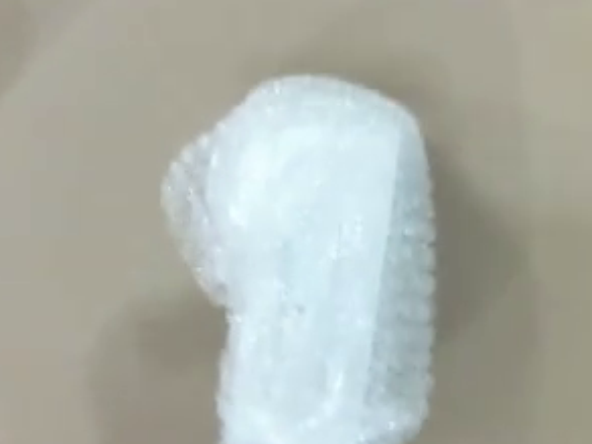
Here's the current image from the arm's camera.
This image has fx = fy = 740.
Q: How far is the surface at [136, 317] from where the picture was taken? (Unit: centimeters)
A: 34.4 centimeters.
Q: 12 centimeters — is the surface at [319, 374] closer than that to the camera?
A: No.
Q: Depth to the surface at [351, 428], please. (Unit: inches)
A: 10.0 inches.
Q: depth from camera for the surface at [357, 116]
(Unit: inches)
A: 9.3 inches.
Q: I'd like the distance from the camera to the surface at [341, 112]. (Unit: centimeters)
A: 23.7 centimeters.
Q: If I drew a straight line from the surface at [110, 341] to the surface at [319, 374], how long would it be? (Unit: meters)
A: 0.137 meters.
